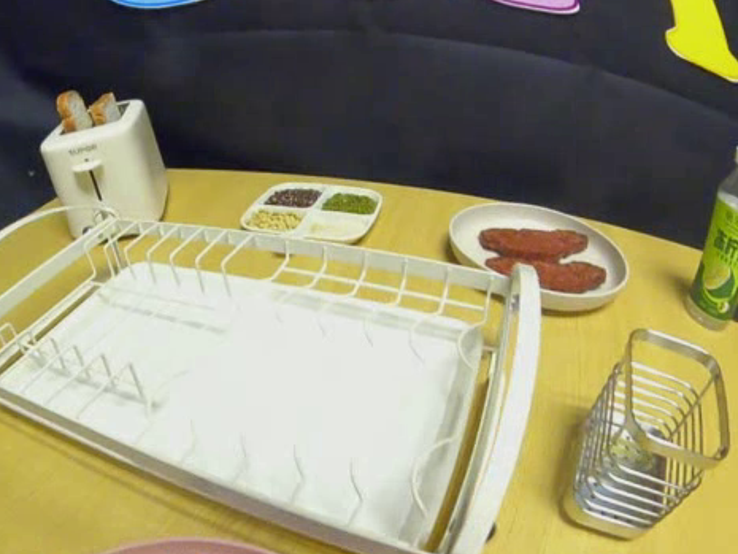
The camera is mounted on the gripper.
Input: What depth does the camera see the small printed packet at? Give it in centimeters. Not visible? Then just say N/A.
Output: N/A
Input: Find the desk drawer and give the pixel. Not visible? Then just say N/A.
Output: N/A
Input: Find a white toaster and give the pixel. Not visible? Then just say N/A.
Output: (103,165)
